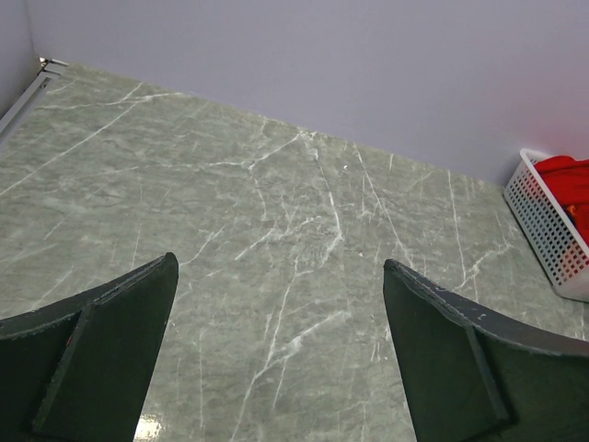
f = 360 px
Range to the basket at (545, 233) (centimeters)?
The image puts the basket at (545, 233) at a depth of 69.5cm.
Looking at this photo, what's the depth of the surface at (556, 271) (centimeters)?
The camera's distance to the surface at (556, 271) comes out to 66.4cm.
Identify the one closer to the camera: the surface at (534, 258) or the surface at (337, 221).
Out of the surface at (534, 258) and the surface at (337, 221), closest to the camera is the surface at (337, 221).
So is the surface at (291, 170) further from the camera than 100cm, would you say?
no
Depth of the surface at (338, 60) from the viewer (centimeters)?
The camera's distance to the surface at (338, 60) comes out to 62.3cm.
